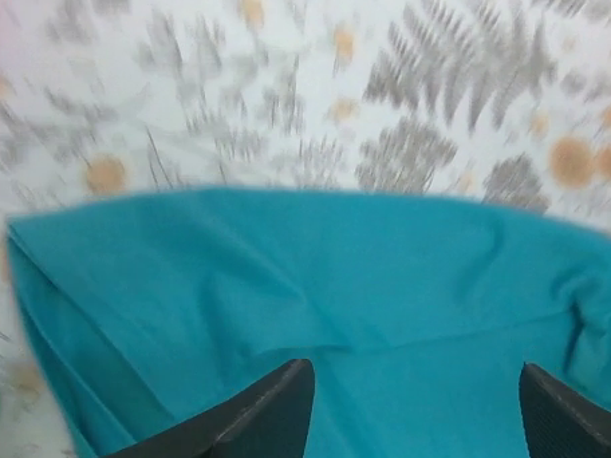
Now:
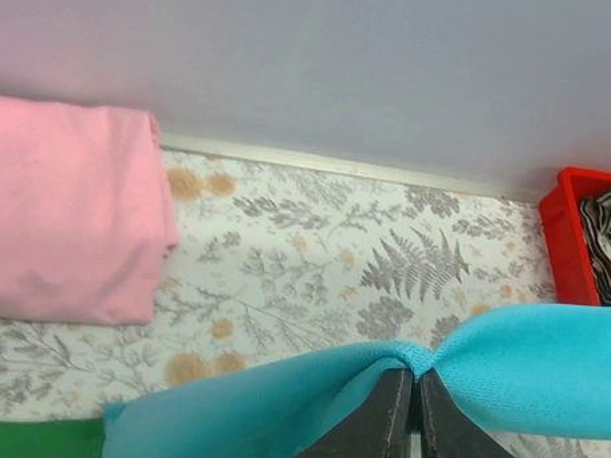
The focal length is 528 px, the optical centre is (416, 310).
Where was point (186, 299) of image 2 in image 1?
[26, 114]
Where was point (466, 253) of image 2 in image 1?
[554, 45]
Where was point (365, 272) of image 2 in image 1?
[374, 72]
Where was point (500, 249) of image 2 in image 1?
[610, 40]
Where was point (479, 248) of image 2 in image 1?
[574, 36]
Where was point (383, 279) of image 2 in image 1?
[407, 86]
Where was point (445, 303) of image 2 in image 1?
[510, 135]
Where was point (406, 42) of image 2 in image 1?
out of view
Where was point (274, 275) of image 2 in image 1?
[201, 70]
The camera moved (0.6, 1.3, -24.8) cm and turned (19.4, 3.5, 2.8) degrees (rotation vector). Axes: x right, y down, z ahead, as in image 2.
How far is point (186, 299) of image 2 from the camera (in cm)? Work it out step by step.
In image 1: (26, 114)
Lens distortion: too large to triangulate
Depth ≈ 52.6 cm
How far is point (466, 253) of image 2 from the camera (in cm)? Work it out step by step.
In image 1: (554, 45)
Lens distortion: small
Without the rotation = (554, 45) rotated by (-19.4, -3.5, -2.8) degrees = (500, 240)
Parallax in x = 500 − 466 = 34 px
Pixels from centre = 500 − 416 = 84 px
Depth = (focal length × move right − pixels from centre × move ahead) ÷ parallax = (528 × 0.6 − 84 × (-24.8)) ÷ 34 = (316.8 − (-2083.2)) ÷ 34 = 2400 ÷ 34 = 70.6 cm
